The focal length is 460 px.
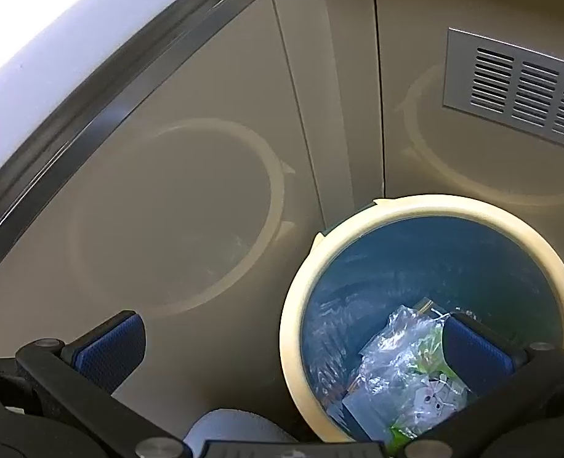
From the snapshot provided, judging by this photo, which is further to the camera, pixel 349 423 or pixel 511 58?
pixel 349 423

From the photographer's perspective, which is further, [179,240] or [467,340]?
[179,240]

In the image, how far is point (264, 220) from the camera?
1.352 feet

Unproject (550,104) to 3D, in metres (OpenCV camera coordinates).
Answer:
(0.219, -0.100, 0.321)

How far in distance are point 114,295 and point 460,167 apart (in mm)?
354

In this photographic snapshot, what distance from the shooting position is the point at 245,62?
1.000 feet

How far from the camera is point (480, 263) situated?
510 millimetres

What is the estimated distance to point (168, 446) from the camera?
6.3 cm

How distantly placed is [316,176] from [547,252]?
25.4 cm

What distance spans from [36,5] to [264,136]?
0.21 metres

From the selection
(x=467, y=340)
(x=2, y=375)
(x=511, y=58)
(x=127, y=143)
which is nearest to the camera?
(x=2, y=375)

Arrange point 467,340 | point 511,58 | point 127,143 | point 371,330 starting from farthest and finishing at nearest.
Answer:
point 371,330, point 511,58, point 127,143, point 467,340

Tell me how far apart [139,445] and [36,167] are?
0.17 m

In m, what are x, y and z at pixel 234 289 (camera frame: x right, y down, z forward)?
(-0.042, 0.054, 0.406)

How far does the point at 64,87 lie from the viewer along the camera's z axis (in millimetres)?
179

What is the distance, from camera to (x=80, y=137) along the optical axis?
20.9 cm

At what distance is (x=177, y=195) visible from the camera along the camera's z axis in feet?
0.96

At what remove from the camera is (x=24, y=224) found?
7.77 inches

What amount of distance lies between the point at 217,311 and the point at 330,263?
0.455 feet

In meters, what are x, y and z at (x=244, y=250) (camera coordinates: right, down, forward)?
(-0.033, 0.018, 0.399)

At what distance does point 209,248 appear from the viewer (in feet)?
1.15

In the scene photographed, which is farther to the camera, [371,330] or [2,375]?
[371,330]

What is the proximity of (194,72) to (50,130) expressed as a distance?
103 mm
